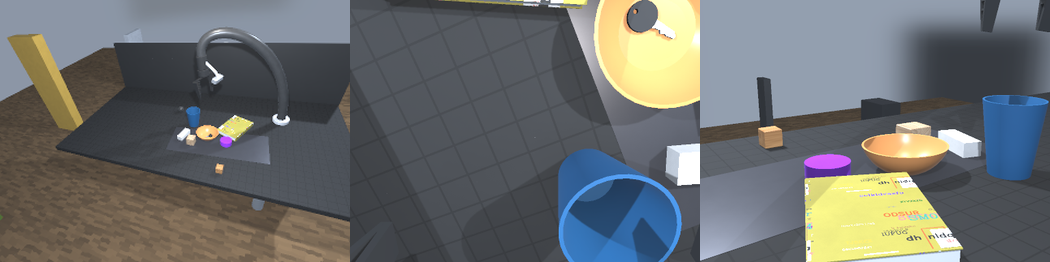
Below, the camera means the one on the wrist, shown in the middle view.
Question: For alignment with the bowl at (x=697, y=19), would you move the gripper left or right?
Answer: right

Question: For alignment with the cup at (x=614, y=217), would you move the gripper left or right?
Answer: right

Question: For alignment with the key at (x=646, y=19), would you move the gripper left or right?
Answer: right

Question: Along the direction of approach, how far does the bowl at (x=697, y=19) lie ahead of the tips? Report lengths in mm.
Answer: about 197 millimetres

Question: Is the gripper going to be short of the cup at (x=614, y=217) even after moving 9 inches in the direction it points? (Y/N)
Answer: N

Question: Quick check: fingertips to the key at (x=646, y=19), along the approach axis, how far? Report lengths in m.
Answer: about 0.194 metres

